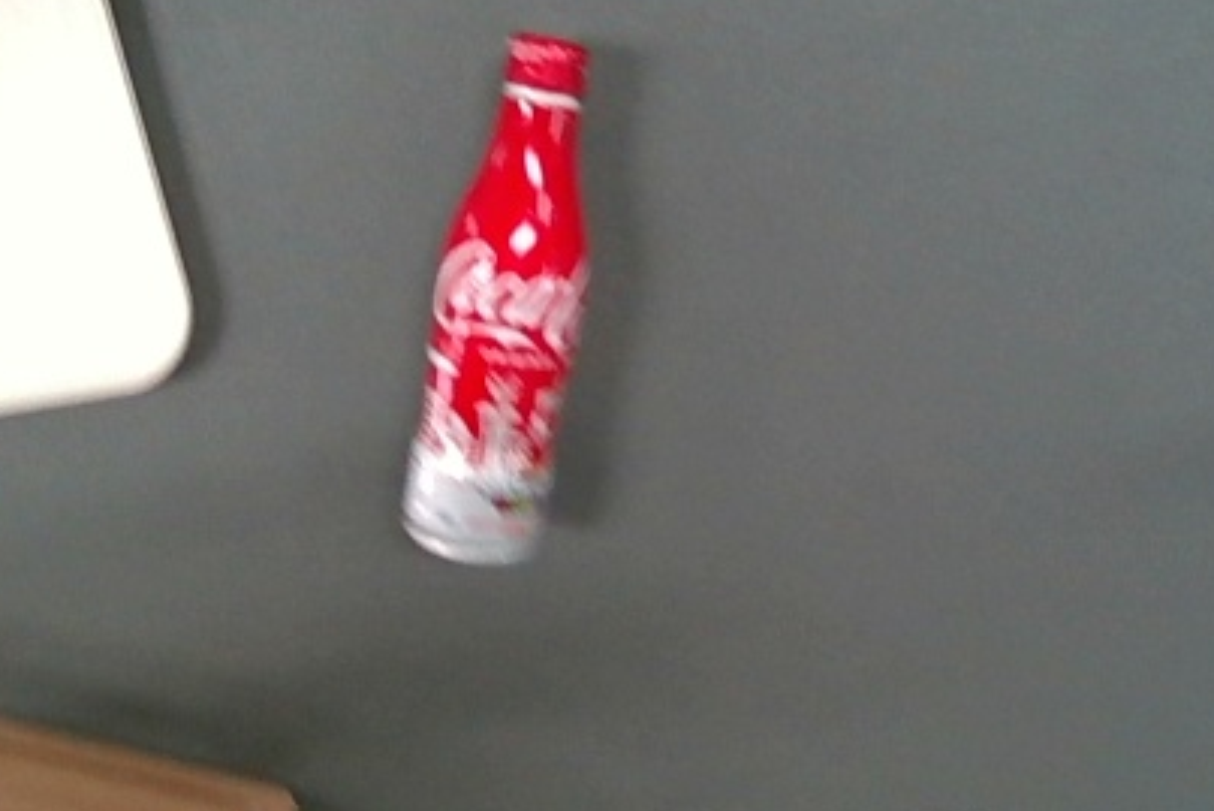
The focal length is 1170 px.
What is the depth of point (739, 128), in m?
0.42
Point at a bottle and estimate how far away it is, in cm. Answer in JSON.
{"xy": [513, 278], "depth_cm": 39.8}
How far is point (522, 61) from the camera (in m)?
0.39
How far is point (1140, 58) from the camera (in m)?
0.41
